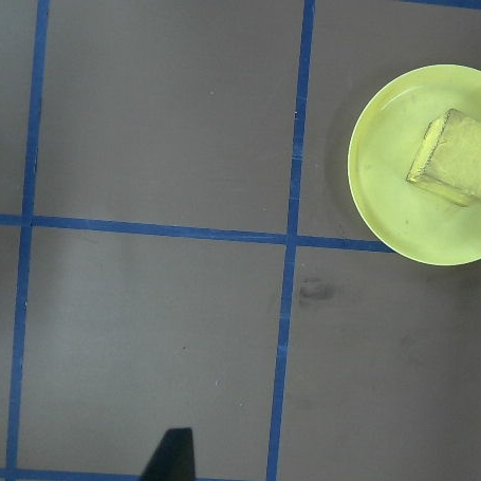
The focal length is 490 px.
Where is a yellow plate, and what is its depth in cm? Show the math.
Location: (432, 232)
Opposite edges: (445, 65), (445, 264)
Span in the image = 264 - 65 = 199 px
Real span ≈ 18.4 cm
Depth = focal length * real span / span in the image = 490 * 18.4 / 199 = 45.3 cm
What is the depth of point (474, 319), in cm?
47.7
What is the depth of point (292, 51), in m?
0.46
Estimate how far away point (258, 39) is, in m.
0.45
